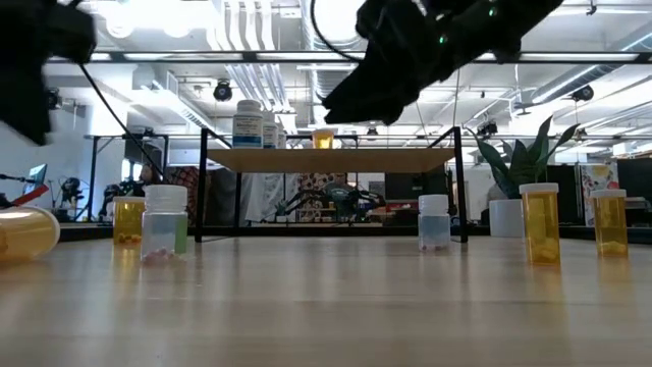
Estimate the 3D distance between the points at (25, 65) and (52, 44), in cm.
2.7
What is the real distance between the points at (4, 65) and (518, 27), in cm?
49.5
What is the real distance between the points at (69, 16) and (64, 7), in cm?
1.0
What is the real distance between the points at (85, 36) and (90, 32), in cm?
0.7
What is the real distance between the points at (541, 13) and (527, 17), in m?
0.013
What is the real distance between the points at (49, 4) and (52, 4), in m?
0.006
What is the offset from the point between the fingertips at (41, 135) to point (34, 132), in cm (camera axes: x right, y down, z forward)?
-1.0, -0.3, 0.5
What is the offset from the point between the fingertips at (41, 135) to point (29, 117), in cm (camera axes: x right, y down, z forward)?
0.4, -1.2, -1.6
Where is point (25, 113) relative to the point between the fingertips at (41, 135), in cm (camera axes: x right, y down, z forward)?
0.2, -1.5, -1.7
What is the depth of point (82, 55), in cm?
34.8
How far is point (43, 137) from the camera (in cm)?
29.5
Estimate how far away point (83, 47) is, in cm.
33.9
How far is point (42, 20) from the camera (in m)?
0.300
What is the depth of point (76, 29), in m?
0.318
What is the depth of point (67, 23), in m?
0.314
